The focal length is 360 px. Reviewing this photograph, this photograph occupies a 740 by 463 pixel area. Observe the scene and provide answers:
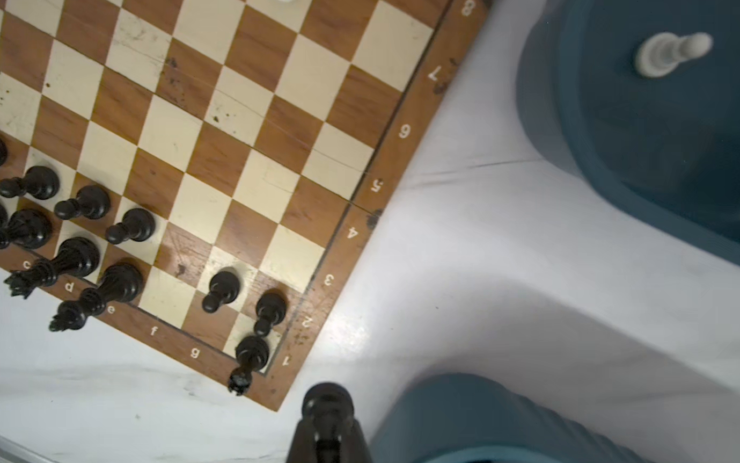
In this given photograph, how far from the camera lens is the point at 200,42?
0.151m

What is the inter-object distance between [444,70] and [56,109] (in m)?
0.182

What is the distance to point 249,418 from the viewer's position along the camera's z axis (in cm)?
21.6

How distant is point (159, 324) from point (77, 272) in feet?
0.154

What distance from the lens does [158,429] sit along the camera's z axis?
0.713 feet

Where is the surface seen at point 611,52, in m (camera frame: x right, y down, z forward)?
(0.102, -0.072, 0.170)

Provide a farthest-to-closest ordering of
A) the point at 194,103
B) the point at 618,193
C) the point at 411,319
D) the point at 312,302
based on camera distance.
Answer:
the point at 411,319, the point at 312,302, the point at 194,103, the point at 618,193

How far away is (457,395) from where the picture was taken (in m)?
0.180

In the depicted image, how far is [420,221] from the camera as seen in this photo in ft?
0.621

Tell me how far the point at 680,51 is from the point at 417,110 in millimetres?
100

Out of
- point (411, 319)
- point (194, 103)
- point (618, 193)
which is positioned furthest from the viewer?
point (411, 319)

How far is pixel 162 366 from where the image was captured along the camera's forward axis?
0.206 m

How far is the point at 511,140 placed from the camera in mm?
181

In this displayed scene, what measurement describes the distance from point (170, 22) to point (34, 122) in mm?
84

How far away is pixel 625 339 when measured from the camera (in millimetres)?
208

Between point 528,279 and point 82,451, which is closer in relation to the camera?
point 528,279

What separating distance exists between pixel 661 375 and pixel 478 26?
0.641ft

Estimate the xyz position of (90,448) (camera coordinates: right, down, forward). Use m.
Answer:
(-0.189, 0.138, 0.220)

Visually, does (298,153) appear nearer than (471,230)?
Yes

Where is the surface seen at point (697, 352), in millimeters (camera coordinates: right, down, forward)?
(167, 59, 210)

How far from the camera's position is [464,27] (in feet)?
0.505

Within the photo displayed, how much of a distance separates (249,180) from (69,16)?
0.345ft
